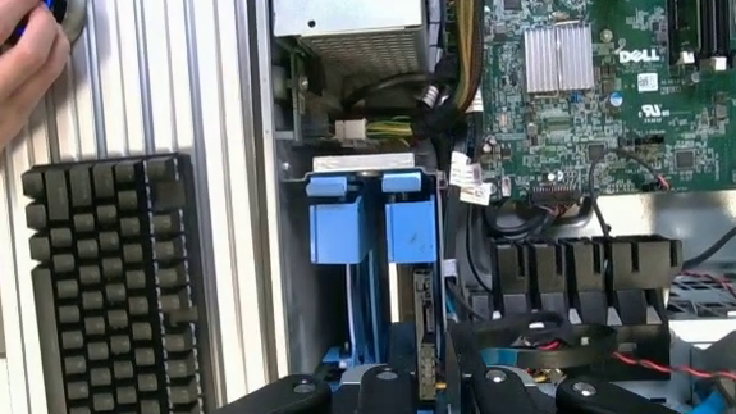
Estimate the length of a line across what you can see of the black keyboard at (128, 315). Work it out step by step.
Actual size ~ 12.3 cm
Opposite edges: (38, 324), (200, 308)
Size in pixels = sqrt((200 - 38)**2 + (324 - 308)**2) = 163 px
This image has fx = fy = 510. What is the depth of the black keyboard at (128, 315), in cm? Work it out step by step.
Depth = focal length * actual size / size in pixels = 510 * 12.3 / 163 = 38.5 cm
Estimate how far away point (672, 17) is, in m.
0.33
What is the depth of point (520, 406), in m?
0.09
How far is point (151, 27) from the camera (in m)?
0.39
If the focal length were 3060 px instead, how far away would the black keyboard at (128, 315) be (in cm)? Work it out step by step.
Depth = focal length * actual size / size in pixels = 3060 * 12.3 / 163 = 230.9 cm
